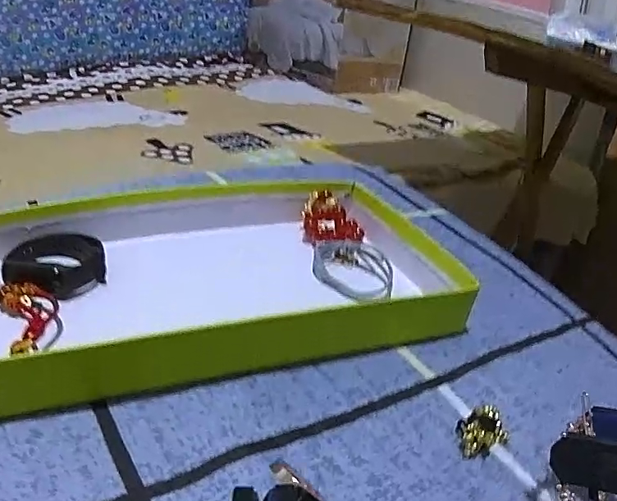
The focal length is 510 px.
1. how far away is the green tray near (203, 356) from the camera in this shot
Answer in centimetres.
21.0 centimetres
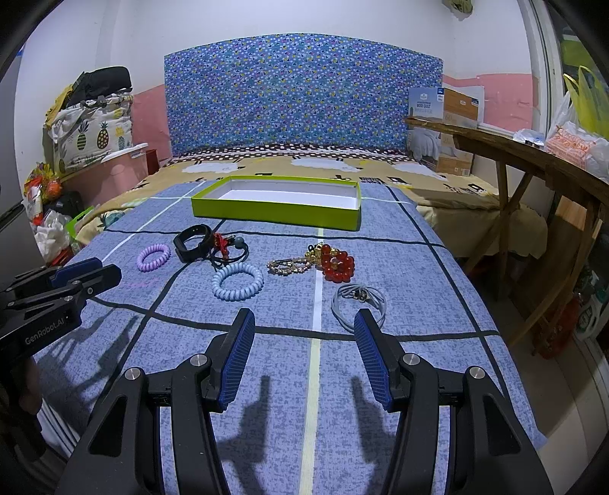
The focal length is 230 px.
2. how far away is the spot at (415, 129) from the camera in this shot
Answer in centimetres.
123.3 centimetres
